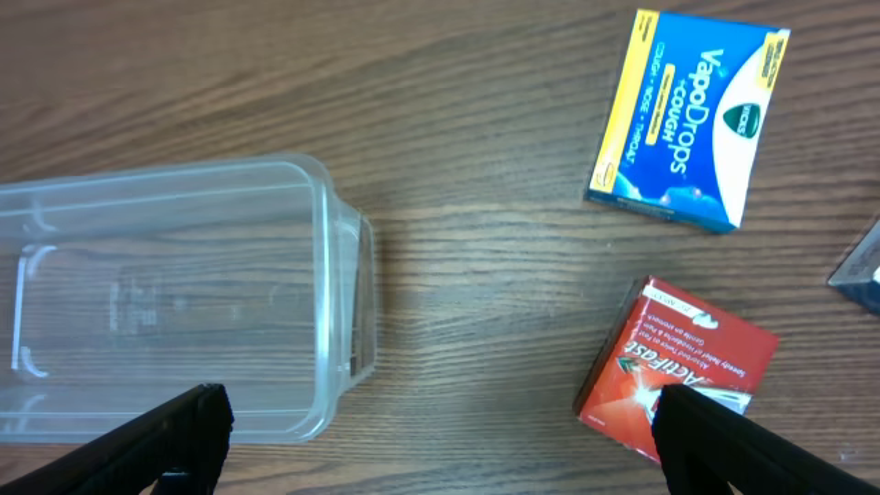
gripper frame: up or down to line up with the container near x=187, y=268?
down
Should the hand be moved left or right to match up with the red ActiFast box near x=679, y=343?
right
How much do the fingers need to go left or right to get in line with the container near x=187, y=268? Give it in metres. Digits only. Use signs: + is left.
0.186
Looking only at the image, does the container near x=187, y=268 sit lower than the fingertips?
no
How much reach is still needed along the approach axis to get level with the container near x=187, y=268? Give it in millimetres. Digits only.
220
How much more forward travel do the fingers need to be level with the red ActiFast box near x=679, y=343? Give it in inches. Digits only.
4.7
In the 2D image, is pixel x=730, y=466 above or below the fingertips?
below
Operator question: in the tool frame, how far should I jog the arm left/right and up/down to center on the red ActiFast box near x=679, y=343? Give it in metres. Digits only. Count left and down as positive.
(-0.128, 0.072)
